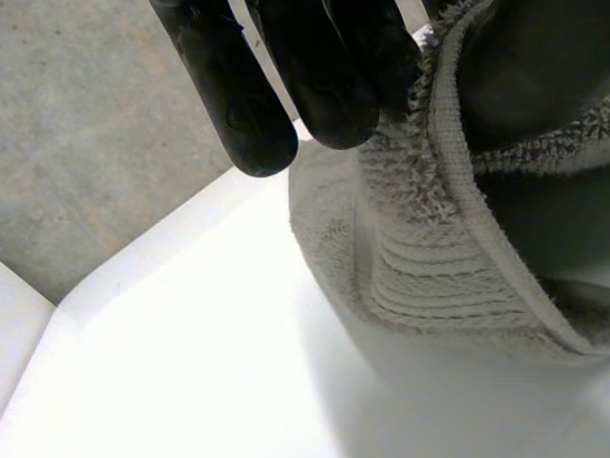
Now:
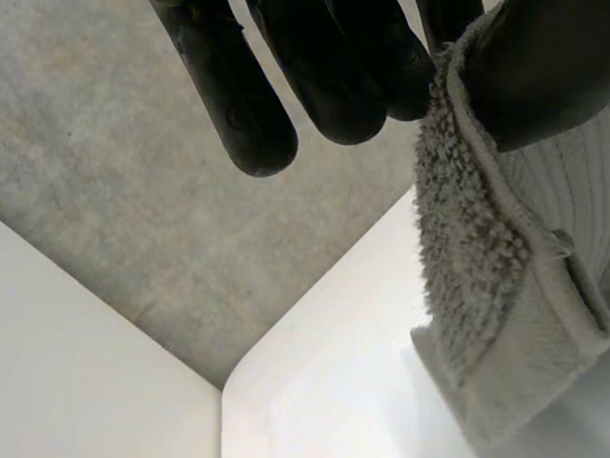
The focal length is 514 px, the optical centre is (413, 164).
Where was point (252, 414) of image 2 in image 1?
[71, 332]
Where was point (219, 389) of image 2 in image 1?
[54, 304]
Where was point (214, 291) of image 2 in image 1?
[61, 190]
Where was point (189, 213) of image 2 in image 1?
[35, 90]
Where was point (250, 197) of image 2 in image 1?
[118, 84]
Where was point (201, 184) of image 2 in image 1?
[54, 57]
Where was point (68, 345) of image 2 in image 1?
out of view
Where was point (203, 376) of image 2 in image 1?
[37, 288]
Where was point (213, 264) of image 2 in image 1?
[62, 157]
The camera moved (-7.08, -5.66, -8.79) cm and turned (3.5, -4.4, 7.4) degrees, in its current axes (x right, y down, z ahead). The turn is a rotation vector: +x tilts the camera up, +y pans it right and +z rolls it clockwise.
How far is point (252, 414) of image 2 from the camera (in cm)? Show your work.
Same point in image 1: (71, 332)
Lens distortion: small
With the camera's turn undone = (71, 332) rotated by (-3.5, 4.4, -7.4) degrees = (143, 399)
Parallax in x = 143 - 252 = -109 px
Pixels from centre = 143 - 413 = -270 px
Depth = (focal length * move right - pixels from centre * move ahead) / parallax = (514 * (-7.08) - (-270) * (-8.79)) / (-109) = (-3639.12 - 2373.3) / (-109) = -6012.42 / (-109) = 55.2 cm
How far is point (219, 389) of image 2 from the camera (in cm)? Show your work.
Same point in image 1: (54, 304)
Lens distortion: small
With the camera's turn undone = (54, 304) rotated by (-3.5, 4.4, -7.4) degrees = (125, 372)
Parallax in x = 125 - 219 = -94 px
Pixels from centre = 125 - 413 = -288 px
Depth = (focal length * move right - pixels from centre * move ahead) / parallax = (514 * (-7.08) - (-288) * (-8.79)) / (-94) = (-3639.12 - 2531.52) / (-94) = -6170.64 / (-94) = 65.6 cm
